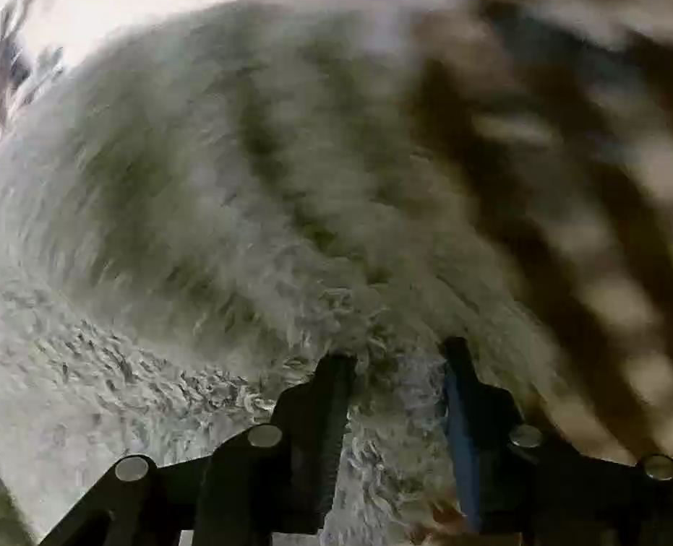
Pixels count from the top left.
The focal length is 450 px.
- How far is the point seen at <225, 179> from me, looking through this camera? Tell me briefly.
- Approximately 108 mm.
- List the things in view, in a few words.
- Black gripper jaws, fluffy pale fabric, brown and beige patterned surface
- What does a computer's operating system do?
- It manages the computer's hardware and lets other programs run on it.
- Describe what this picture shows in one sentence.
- A black two-fingered gripper is at a fluffy, greyish-white piece of fabric, with a blurry brown and beige patterned surface on the right.
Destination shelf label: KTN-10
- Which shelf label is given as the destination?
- The destination shelf label is KTN-10.
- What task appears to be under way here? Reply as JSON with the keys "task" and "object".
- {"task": "handling soft fabric with a gripper", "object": "fluffy greyish-white fabric"}
